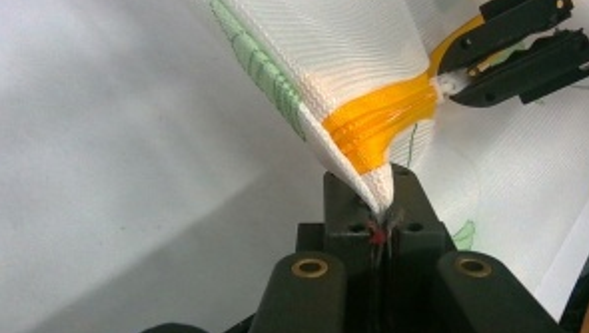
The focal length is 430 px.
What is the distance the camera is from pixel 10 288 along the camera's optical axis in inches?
3.74

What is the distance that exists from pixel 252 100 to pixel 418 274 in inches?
3.26

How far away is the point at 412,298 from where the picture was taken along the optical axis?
7.8 cm

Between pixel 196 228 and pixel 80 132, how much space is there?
37 millimetres

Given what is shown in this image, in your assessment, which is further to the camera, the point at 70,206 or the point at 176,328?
the point at 70,206

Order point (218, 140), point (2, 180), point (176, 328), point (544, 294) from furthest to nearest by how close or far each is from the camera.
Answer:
point (544, 294)
point (218, 140)
point (2, 180)
point (176, 328)

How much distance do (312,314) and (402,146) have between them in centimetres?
11.5

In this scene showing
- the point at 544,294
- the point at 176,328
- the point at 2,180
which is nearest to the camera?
the point at 176,328

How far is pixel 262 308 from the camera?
0.063 metres

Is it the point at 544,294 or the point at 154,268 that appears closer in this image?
the point at 154,268

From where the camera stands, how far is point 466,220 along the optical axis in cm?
17.8

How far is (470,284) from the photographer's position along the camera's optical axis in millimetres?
65

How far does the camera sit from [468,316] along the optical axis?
0.189ft

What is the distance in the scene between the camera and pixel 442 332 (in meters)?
0.070

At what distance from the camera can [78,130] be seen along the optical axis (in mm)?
113

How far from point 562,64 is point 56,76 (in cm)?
15.4

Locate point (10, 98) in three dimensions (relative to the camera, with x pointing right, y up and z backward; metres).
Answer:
(-0.067, 0.016, -0.108)

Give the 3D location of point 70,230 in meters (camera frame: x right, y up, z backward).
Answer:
(-0.052, -0.015, -0.104)

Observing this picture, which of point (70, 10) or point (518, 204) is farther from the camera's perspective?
point (518, 204)

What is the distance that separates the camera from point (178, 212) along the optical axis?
11.7cm

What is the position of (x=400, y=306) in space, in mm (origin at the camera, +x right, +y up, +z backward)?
(20, -26, -79)

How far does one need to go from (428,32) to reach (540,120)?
80 mm
